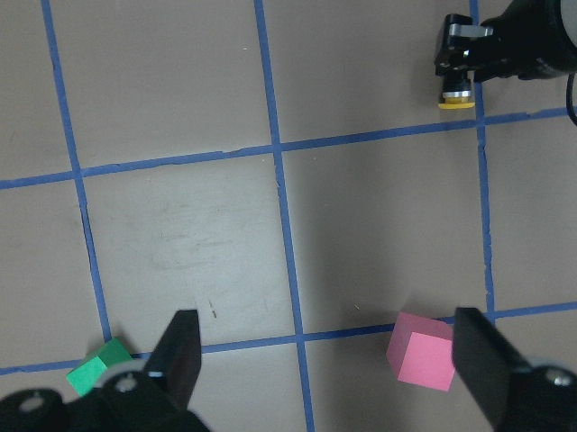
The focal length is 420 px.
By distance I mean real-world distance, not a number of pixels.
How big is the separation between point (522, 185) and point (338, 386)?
0.33 metres

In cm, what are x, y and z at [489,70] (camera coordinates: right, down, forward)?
(17.6, -13.1, 38.2)

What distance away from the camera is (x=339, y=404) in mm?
537

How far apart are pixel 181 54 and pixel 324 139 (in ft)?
0.62

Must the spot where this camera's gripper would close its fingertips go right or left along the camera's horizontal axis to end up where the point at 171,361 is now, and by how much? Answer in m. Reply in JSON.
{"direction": "left", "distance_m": 0.045}

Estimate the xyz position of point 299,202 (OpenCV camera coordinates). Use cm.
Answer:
(0.5, -1.5, 50.2)

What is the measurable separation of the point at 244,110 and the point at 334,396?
14.65 inches

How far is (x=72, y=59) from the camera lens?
18.84 inches

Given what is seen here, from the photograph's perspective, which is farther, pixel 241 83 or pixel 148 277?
pixel 148 277

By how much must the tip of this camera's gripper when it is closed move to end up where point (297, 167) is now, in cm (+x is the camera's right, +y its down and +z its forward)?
(-0.9, -9.4, 33.7)

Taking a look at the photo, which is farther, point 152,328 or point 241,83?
point 152,328

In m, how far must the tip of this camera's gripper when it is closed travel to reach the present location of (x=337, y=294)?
0.36

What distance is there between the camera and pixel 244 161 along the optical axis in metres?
0.49

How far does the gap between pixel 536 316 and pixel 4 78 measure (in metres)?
0.69

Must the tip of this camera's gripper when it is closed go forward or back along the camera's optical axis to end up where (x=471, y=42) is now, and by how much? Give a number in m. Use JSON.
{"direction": "forward", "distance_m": 0.209}

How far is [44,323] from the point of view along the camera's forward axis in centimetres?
52.3

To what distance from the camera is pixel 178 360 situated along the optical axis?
11.9 cm

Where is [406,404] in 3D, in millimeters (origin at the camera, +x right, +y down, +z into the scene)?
(141, 243, 537)

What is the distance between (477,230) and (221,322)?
33.1 cm

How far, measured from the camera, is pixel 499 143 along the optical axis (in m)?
0.49

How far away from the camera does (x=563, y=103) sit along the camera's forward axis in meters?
0.48

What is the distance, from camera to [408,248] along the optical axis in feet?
1.67

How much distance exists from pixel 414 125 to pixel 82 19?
0.40 metres

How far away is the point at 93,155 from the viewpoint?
1.620ft
